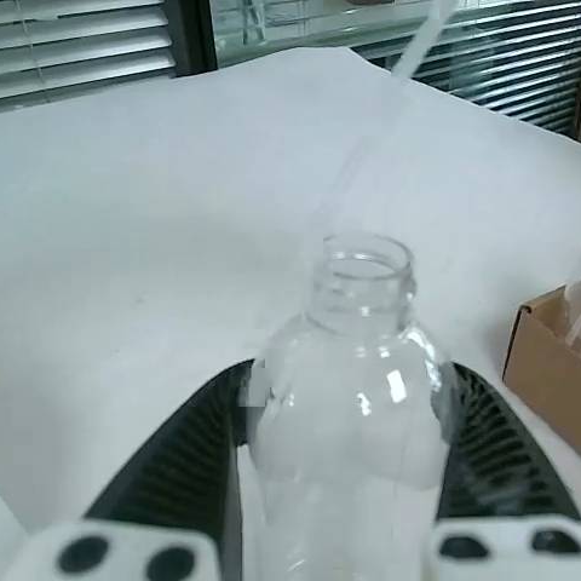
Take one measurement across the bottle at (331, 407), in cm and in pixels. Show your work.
Physical size ≈ 4.5 cm
Endpoints: (249, 407), (458, 407)
Apparent size = 458 - 249 = 209 px
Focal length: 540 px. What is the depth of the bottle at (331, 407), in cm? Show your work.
Distance = focal length × physical size / apparent size = 540 × 4.5 / 209 = 11.6 cm
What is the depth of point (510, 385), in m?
0.271
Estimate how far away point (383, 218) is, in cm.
40.9
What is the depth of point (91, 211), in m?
0.402
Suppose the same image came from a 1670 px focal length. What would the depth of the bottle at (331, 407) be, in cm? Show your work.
Distance = focal length × physical size / apparent size = 1670 × 4.5 / 209 = 36.0 cm
